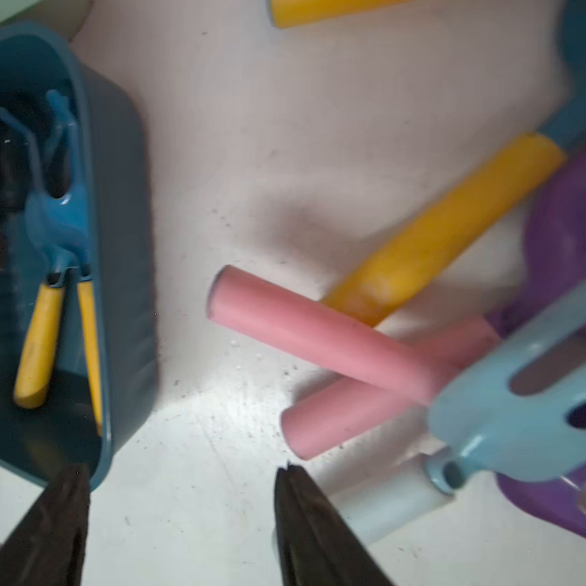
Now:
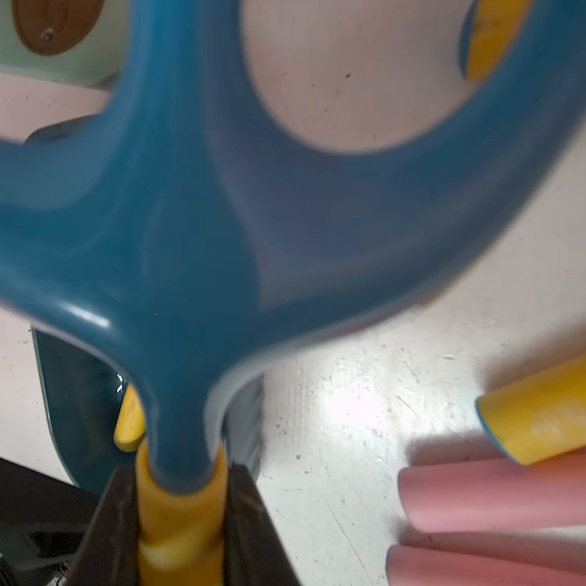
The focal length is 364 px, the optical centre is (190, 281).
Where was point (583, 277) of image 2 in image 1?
[377, 187]
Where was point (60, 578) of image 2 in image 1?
out of view
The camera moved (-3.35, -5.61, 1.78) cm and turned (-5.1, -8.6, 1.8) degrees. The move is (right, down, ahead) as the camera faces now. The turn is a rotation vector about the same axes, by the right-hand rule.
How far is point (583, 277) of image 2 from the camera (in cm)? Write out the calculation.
Match in image 1: (377, 187)
Lens distortion: small, but non-square pixels can throw off triangulation
Estimated depth ≈ 13.1 cm
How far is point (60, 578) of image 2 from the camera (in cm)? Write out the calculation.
Match in image 1: out of view, so can't triangulate
Estimated depth ≈ 46.9 cm
